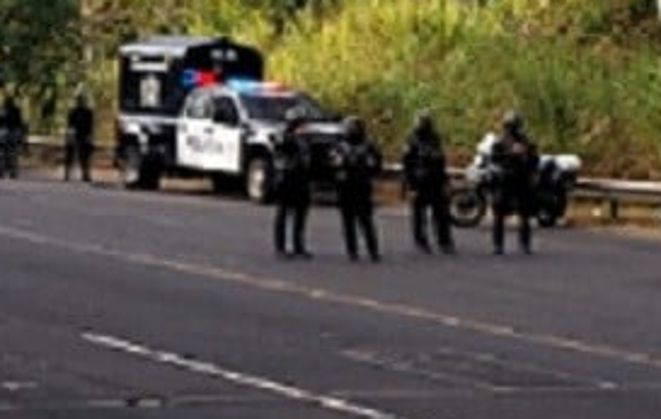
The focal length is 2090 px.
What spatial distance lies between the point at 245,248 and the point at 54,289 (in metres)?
5.13

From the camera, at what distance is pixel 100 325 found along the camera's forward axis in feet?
54.8

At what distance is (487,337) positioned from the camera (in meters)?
16.3

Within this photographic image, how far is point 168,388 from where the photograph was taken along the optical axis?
1343 centimetres

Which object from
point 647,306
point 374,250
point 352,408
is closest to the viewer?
point 352,408

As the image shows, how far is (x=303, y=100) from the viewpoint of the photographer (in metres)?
35.9

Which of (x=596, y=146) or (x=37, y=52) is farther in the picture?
(x=37, y=52)

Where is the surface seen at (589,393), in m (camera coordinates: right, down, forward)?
(1.69, 1.20, 13.58)

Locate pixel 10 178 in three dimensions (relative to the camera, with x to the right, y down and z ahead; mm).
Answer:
(-6191, -598, 41345)

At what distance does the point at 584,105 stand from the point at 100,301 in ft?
56.2

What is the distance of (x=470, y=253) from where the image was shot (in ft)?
80.5

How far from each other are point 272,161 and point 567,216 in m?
5.37

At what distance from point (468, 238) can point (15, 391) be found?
1423cm

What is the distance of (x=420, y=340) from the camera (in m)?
16.1

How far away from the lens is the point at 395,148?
38067 millimetres

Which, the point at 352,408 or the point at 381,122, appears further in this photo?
the point at 381,122

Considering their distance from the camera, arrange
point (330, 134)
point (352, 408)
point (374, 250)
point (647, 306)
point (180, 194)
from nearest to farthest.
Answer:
point (352, 408) → point (647, 306) → point (374, 250) → point (330, 134) → point (180, 194)

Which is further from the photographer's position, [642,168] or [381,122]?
[381,122]

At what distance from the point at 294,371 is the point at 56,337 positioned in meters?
2.47

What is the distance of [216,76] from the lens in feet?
132

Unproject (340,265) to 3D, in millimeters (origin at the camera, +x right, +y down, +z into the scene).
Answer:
(103, 595, 22392)

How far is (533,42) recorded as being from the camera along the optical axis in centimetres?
3718

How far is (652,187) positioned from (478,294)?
988 centimetres
